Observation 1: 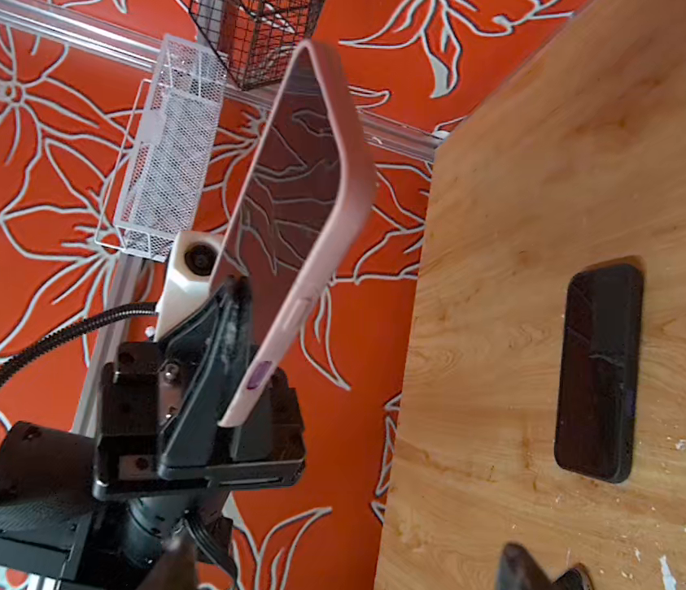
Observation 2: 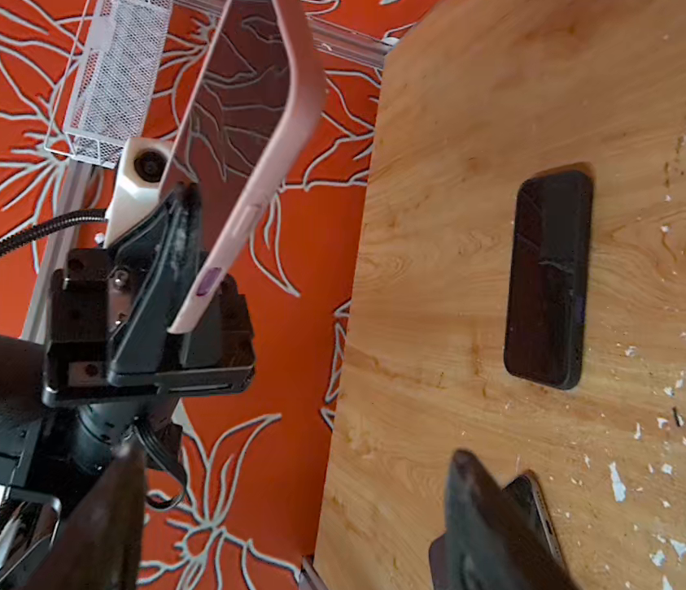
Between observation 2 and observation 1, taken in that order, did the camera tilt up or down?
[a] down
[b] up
[b]
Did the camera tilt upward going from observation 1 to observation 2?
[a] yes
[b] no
[b]
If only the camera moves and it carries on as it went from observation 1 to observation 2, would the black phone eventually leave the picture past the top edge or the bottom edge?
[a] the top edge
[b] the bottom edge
[a]
